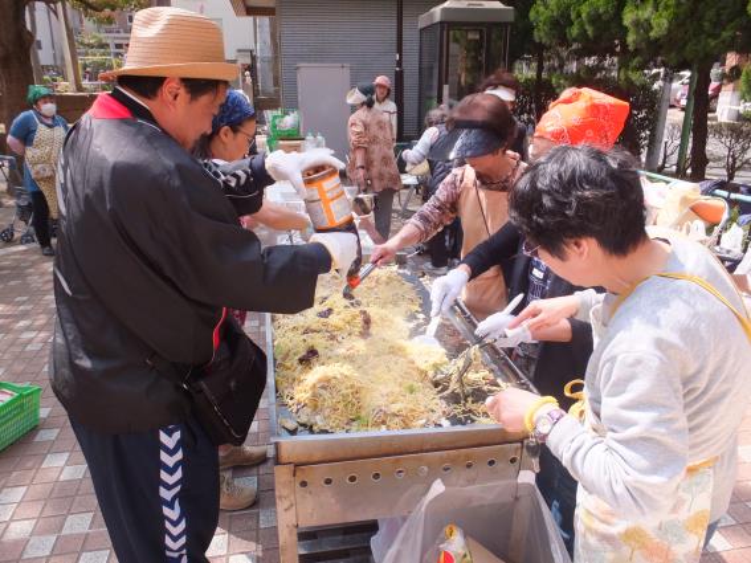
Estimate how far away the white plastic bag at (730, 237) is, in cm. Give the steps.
Endpoints: (734, 222), (734, 252)
Real size: about 24.4 cm
Size in the image = 252 - 222 = 30 px
Focal length: about 570 px
Distance from the camera = focal length * real size / size in the image = 570 * 24.4 / 30 = 463.6 cm
